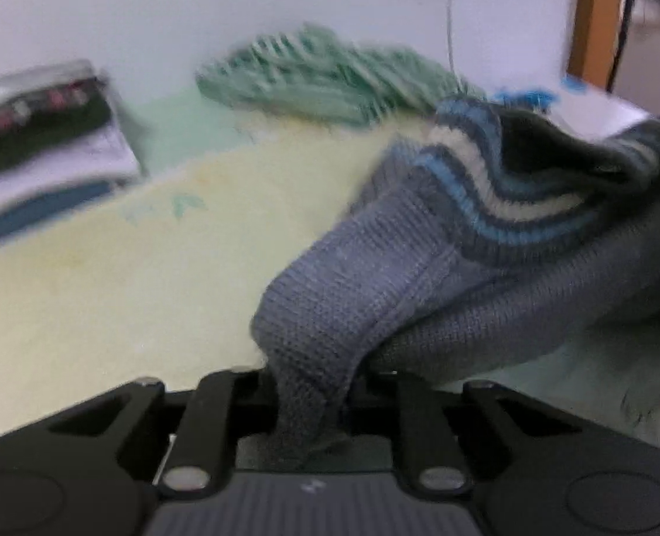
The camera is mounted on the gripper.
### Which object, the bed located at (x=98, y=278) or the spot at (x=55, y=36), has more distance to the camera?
Farther: the spot at (x=55, y=36)

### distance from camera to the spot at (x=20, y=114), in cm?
Depth: 32.0 centimeters.

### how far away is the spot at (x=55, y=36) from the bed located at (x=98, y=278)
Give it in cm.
About 40.0 centimeters apart.

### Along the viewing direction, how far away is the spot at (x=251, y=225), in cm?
Roughly 38.7 centimeters from the viewpoint.

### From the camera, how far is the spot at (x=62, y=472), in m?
Roughly 0.055 meters from the viewpoint.

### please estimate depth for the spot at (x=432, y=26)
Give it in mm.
Roughly 832 millimeters.

